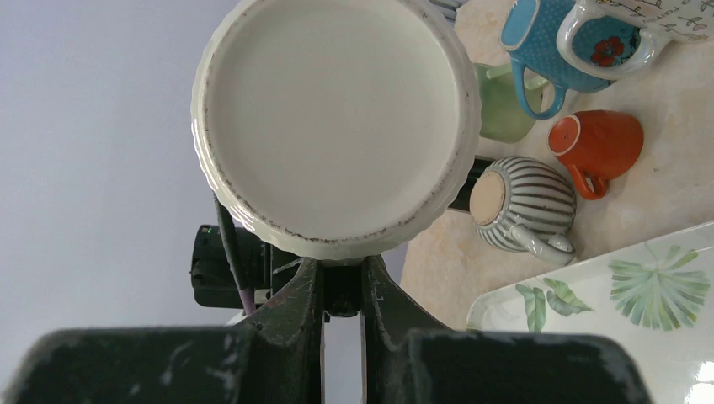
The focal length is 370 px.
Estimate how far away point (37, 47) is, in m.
0.614
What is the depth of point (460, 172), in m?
0.105
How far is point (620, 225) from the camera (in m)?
0.317
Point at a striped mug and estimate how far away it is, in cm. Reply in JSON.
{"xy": [521, 204], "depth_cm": 34.7}
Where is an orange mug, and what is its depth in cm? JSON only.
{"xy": [596, 138], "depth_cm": 30.9}
